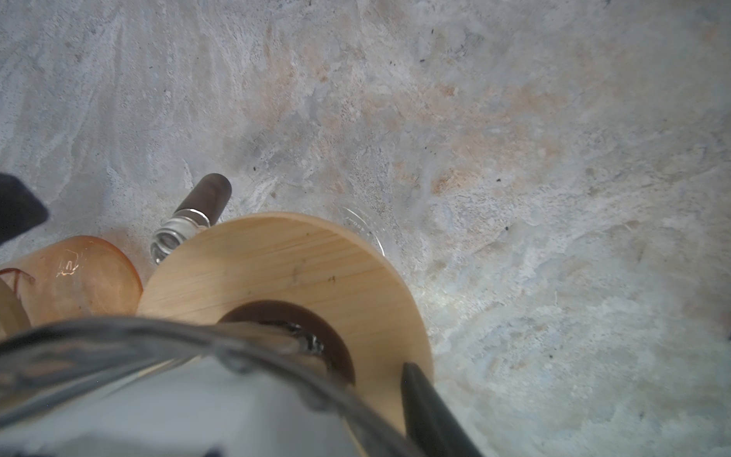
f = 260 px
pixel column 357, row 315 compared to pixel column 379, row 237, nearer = pixel column 357, row 315
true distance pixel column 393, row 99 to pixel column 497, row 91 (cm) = 7.2
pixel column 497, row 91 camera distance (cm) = 19.2
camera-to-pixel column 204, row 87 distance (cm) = 20.5
